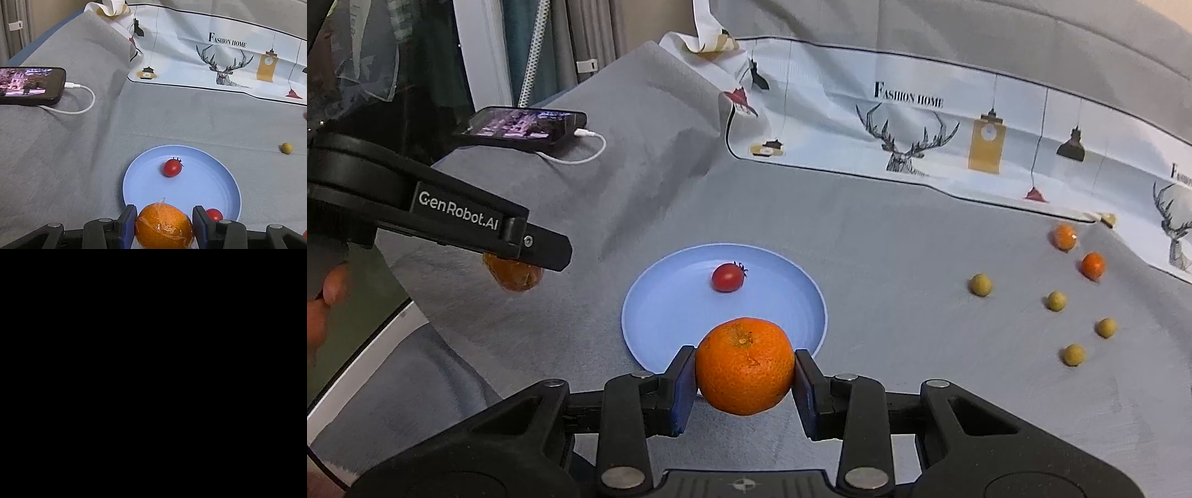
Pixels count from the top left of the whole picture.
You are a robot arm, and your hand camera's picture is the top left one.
The camera is separated from the table located at 25,158 by 0.233m.
Along the optical axis, the surface at 132,81 is offset behind the phone located at 12,86 by 0.350m.
Taking depth into account, the phone located at 12,86 and the table located at 25,158 are 0.114m apart.
Between the blue plate located at 141,183 and the surface at 215,68, the object deeper in the scene is the surface at 215,68.
The estimated distance from the surface at 89,215 to the blue plate located at 141,183 is 0.112m.
The distance from the camera to the surface at 172,248 is 0.114m.
The picture puts the surface at 194,82 at a depth of 0.675m.
Of the two, the surface at 89,215 and the surface at 229,158, the one nearest the camera is the surface at 89,215.
